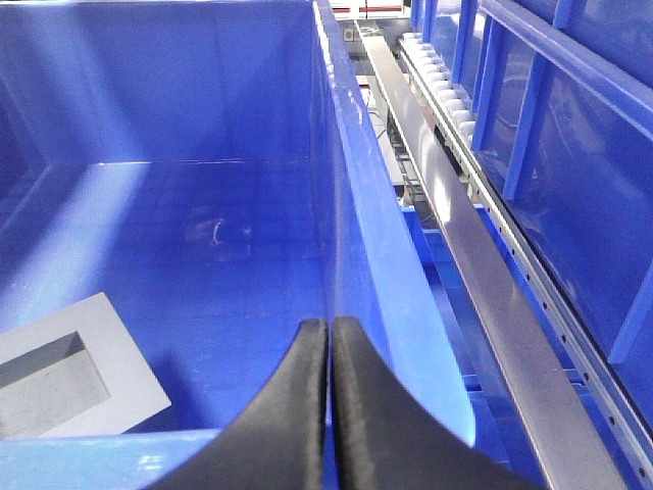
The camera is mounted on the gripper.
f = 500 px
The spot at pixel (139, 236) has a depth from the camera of 45.8 centimetres.
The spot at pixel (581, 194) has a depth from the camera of 37.7 centimetres.
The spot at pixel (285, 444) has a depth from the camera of 6.8 centimetres.
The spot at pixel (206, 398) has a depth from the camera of 32.0 centimetres.
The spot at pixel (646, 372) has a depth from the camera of 30.9 centimetres.
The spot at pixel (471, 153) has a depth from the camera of 60.4 centimetres.
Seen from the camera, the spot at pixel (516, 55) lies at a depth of 46.6 centimetres.
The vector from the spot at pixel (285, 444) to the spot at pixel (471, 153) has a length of 57.7 centimetres.
